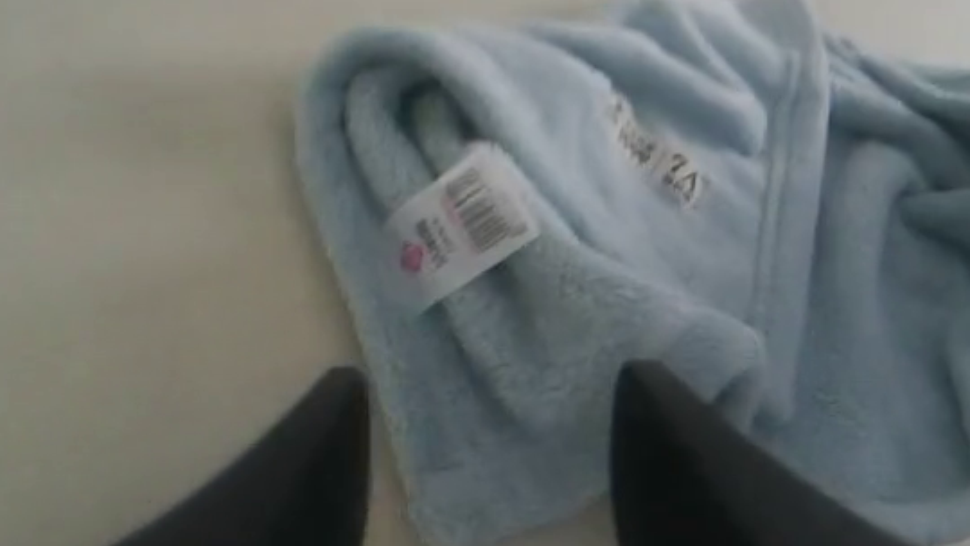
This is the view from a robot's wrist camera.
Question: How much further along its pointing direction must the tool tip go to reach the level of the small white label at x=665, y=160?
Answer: 223 millimetres.

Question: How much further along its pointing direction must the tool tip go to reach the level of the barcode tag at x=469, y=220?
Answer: 146 millimetres.

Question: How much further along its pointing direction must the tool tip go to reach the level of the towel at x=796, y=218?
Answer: 234 millimetres.

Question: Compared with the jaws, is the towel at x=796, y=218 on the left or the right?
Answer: Right.

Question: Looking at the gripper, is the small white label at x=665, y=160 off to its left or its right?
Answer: Right.

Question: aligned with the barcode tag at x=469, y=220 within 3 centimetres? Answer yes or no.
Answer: Yes.

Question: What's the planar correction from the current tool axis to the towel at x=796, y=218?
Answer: Right by 120 millimetres, then down by 47 millimetres.

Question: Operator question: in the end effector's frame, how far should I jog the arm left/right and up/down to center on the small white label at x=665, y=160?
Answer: Right by 64 millimetres, then down by 20 millimetres.

